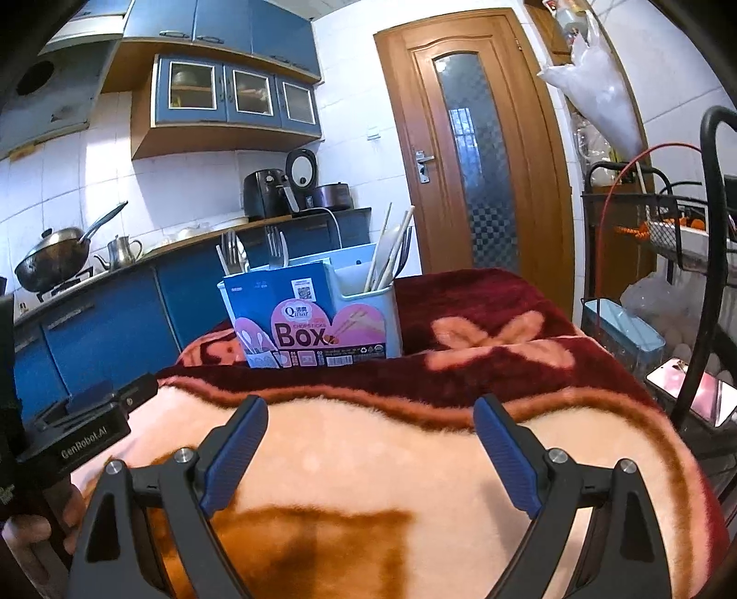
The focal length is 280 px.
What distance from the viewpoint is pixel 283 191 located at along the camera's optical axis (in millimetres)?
1197

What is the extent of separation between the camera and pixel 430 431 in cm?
17.5

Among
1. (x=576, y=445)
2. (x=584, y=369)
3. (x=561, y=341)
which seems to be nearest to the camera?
(x=576, y=445)

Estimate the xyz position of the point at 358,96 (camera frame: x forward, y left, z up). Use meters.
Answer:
(1.300, 0.065, 1.330)

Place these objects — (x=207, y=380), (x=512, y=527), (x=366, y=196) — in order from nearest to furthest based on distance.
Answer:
(x=512, y=527) → (x=207, y=380) → (x=366, y=196)

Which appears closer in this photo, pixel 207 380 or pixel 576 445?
pixel 576 445

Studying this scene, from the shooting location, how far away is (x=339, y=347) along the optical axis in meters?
0.282

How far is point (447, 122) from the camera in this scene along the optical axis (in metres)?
1.165

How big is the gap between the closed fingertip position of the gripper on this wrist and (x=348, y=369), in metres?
0.148

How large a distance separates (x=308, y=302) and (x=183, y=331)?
0.657 meters

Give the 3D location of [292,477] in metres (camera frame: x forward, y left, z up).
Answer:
(0.156, 0.049, -0.100)

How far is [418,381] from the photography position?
0.763 ft

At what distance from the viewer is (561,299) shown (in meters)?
1.258

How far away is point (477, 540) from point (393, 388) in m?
0.146

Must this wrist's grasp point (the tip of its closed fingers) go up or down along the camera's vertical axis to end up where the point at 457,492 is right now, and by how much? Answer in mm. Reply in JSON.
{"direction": "down", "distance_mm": 55}

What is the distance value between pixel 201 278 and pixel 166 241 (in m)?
0.345

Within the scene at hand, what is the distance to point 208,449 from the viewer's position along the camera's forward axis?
0.236 ft

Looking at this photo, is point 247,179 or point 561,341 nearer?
point 561,341

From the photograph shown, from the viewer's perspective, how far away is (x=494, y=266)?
138.4 centimetres

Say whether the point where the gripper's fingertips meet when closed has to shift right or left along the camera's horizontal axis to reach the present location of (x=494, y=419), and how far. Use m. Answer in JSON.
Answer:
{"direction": "right", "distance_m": 0.045}

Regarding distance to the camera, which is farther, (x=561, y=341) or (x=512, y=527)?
(x=561, y=341)

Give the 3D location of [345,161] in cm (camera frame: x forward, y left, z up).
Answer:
(152.4, 14.7, 96.0)

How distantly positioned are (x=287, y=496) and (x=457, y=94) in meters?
1.659

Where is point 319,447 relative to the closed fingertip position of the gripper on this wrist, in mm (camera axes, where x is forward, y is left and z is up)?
(49, 35, -51)

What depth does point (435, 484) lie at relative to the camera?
13.4 centimetres

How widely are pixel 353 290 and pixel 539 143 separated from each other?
138.1 cm

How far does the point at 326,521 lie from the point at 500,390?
0.154 m
